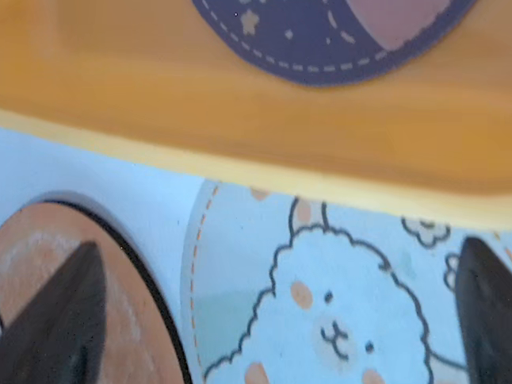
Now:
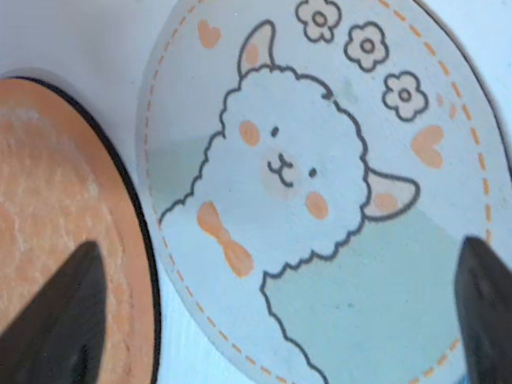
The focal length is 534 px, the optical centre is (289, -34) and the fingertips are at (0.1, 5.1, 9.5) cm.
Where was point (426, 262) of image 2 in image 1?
out of view
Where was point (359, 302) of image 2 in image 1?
out of view
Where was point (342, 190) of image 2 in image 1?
[402, 372]
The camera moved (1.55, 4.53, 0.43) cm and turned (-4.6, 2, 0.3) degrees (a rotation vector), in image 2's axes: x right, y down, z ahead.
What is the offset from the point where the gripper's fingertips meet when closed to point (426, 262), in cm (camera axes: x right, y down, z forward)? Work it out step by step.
In image 1: out of view, so can't triangulate
Estimated depth ~ 19.8 cm
Right of the camera ~ 5.1 cm
Down from the camera ~ 10.2 cm
From the fingertips = (right, down, depth) - fingertips = (5.1, 10.2, 19.8) - (0.1, 5.1, 9.5) = (5.0, 5.1, 10.3) cm
Between the fingers? no
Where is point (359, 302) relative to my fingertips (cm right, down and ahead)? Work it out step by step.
In image 1: out of view, so can't triangulate
Estimated depth ~ 21.1 cm
Right of the camera ~ 2.8 cm
Down from the camera ~ 12.4 cm
From the fingertips = (right, down, depth) - fingertips = (2.8, 12.4, 21.1) - (0.1, 5.1, 9.5) = (2.7, 7.3, 11.6) cm
Between the fingers? no
